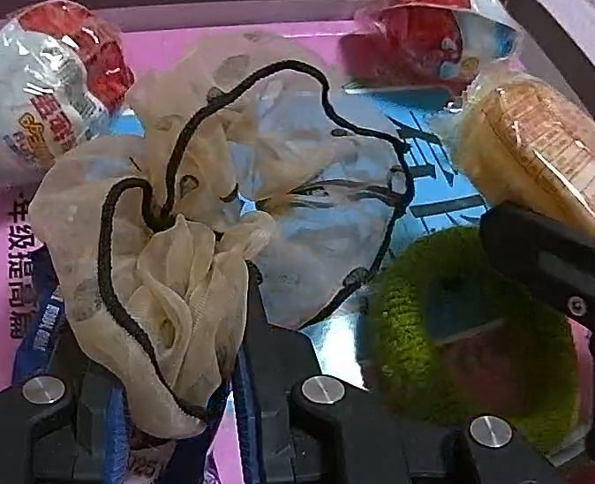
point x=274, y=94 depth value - 12 centimetres
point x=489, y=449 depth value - 7 centimetres
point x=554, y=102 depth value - 14 centimetres
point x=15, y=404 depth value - 7 centimetres
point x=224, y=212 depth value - 11 centimetres
